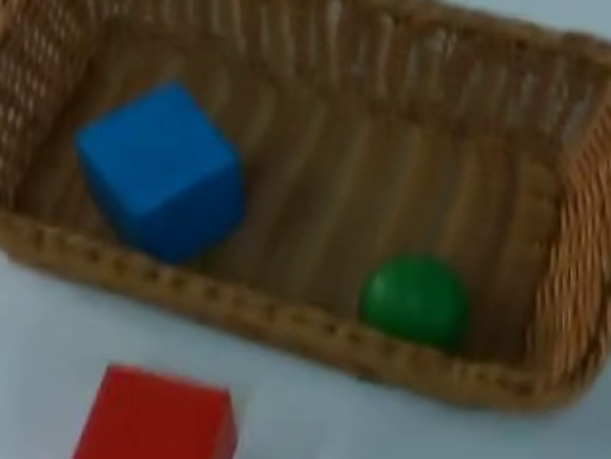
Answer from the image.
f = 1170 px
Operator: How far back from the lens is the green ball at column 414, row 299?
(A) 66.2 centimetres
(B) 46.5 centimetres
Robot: B
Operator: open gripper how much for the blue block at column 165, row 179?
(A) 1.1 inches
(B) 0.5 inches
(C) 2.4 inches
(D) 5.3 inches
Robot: C
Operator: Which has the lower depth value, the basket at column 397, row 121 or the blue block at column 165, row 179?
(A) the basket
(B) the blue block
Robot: B
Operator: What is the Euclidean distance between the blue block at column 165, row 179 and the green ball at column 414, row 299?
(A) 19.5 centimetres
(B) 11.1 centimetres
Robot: B
